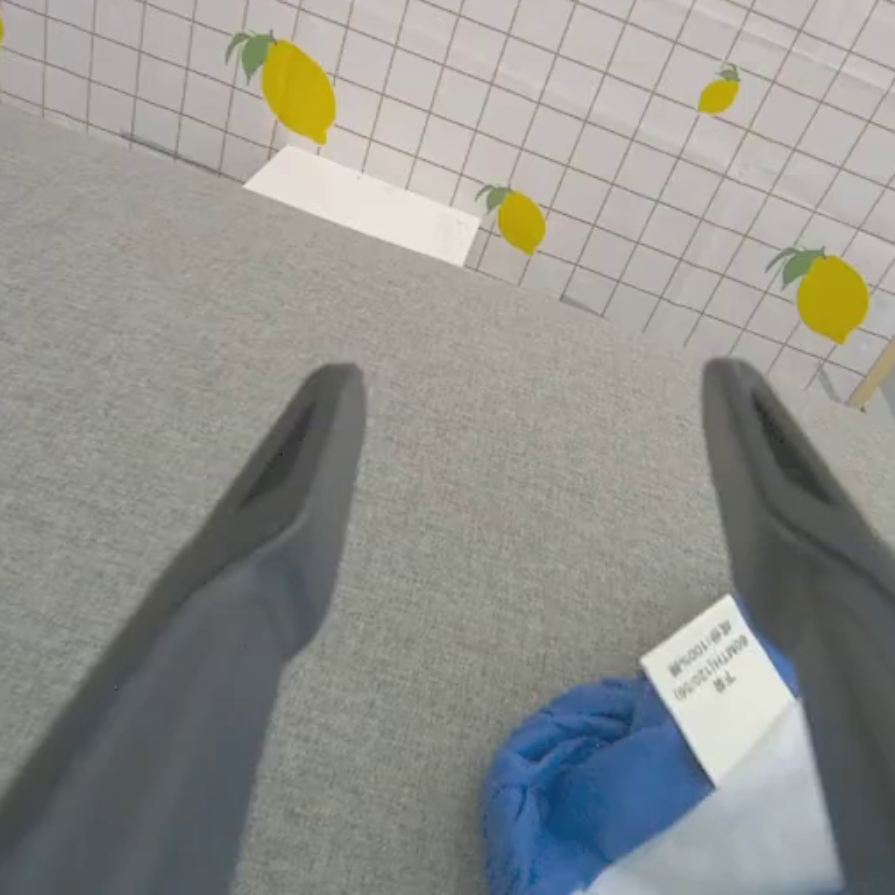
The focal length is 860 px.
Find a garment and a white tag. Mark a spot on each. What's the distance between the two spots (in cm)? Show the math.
Garment: at (664, 876), depth: about 17.2 cm
White tag: at (710, 669), depth: about 18.3 cm
Offset across the image: about 4.0 cm
Depth offset = 18.3 - 17.2 = 1.1 cm
Total distance = sqrt(offset across the image^2 + depth offset^2) = sqrt(4.0^2 + 1.1^2) = 4.1 cm
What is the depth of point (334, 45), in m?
0.836
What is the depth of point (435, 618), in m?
0.229
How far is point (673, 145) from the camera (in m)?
0.840
